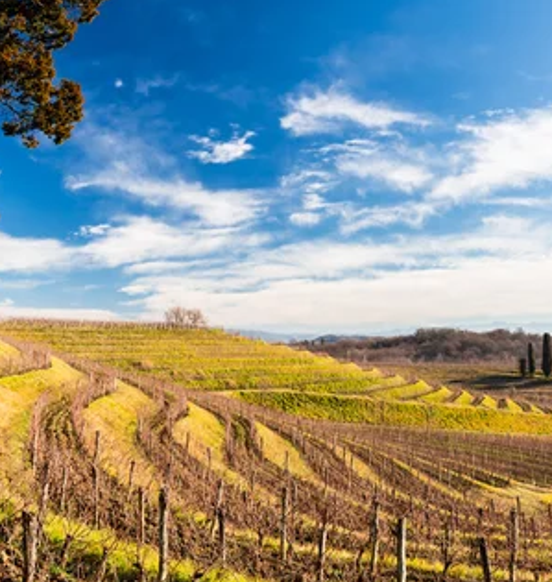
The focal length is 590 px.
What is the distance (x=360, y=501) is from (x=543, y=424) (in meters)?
55.3

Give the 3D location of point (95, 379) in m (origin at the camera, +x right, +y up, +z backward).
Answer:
(-15.69, -7.68, -49.80)

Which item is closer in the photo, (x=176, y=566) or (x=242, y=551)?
(x=176, y=566)

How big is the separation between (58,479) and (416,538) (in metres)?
15.8

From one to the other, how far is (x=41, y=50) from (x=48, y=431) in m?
20.1

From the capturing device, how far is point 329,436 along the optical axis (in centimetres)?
5221

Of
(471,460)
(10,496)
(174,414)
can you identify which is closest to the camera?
(10,496)

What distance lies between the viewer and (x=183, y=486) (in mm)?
27007

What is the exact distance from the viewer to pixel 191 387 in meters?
72.9

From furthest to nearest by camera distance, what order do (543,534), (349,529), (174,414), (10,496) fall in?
(174,414) → (543,534) → (349,529) → (10,496)

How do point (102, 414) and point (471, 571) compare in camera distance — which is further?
point (102, 414)

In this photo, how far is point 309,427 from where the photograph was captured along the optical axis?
187 ft

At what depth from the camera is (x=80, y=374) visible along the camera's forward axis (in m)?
53.5

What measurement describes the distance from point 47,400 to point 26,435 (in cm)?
833

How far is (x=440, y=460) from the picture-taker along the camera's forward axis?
169 ft

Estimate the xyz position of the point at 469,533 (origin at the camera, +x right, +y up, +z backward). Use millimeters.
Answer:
(9390, -11832, -29201)

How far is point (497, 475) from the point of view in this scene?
48855mm

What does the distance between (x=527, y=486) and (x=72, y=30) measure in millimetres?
46618

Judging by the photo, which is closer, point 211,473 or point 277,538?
point 277,538

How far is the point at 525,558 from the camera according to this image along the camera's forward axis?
2476 cm

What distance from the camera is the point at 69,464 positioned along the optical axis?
76.8ft

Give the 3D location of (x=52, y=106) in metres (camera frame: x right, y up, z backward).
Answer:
(-5.80, 4.76, -14.80)

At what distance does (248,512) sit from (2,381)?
64.5 ft
